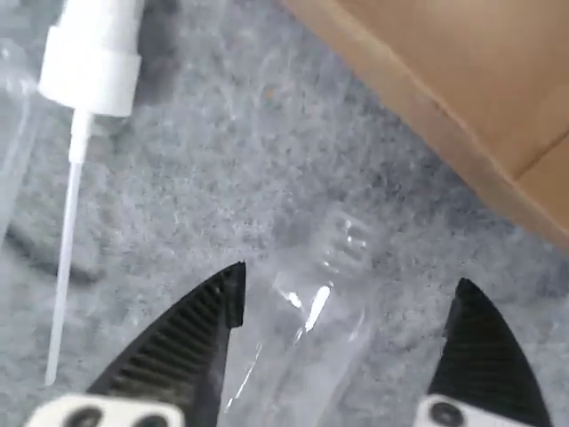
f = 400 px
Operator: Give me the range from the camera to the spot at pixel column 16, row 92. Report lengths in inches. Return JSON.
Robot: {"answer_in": 4.9}
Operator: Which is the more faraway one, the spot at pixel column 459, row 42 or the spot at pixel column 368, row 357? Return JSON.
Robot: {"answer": "spot at pixel column 368, row 357"}
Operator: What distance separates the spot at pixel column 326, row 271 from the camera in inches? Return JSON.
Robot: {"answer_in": 5.6}
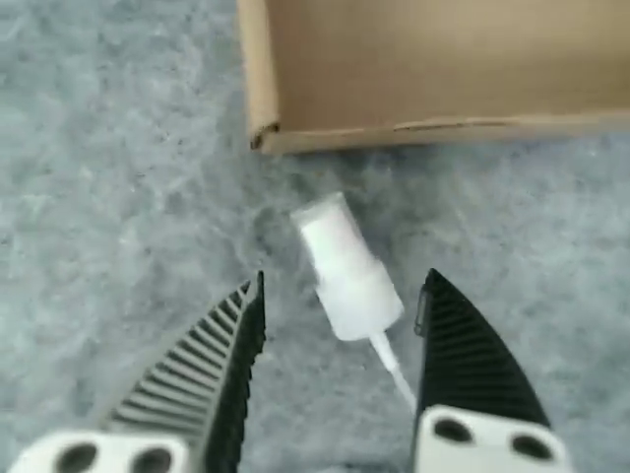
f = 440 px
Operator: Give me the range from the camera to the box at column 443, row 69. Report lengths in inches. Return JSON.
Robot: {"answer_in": 6.1}
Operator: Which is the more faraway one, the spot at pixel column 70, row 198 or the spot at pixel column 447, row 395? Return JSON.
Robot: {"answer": "spot at pixel column 70, row 198"}
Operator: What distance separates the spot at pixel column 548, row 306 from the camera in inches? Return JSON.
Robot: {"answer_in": 6.3}
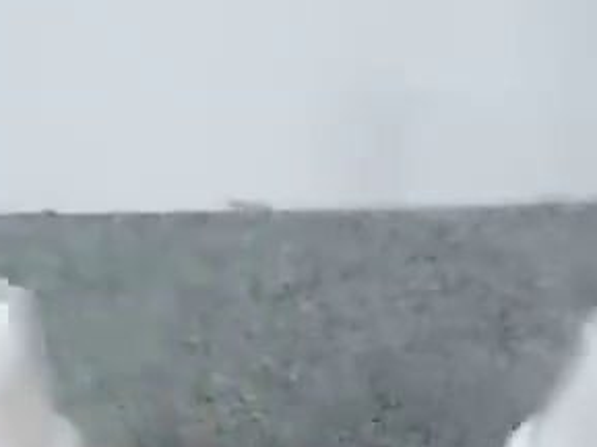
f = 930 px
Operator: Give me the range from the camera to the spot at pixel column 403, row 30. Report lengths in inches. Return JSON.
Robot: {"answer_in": 14.6}
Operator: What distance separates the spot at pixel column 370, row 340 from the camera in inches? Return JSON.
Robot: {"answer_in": 15.1}
